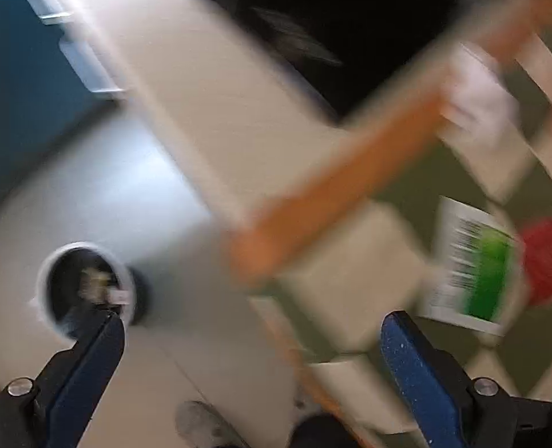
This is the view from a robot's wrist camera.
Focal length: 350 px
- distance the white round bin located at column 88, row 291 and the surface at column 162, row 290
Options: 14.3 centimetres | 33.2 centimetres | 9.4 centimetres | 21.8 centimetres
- 21.8 centimetres
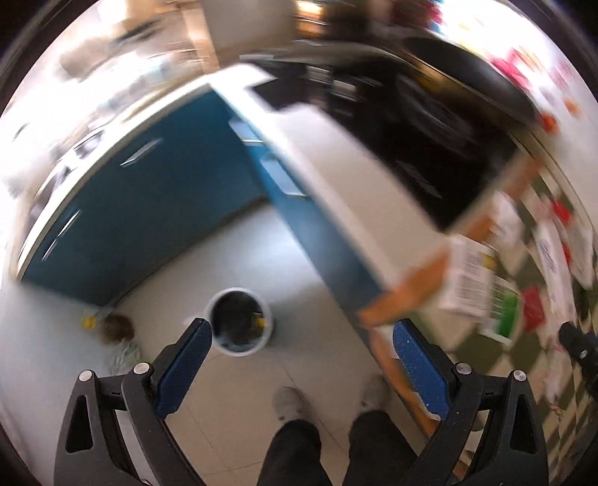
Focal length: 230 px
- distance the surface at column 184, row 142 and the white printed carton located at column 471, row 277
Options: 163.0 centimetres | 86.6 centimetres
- 86.6 centimetres
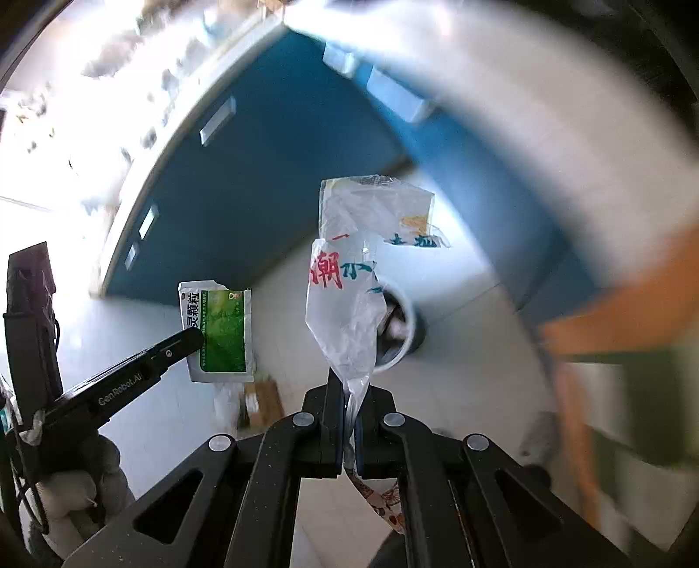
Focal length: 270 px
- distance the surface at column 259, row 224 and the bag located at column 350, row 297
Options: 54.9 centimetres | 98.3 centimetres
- 98.3 centimetres
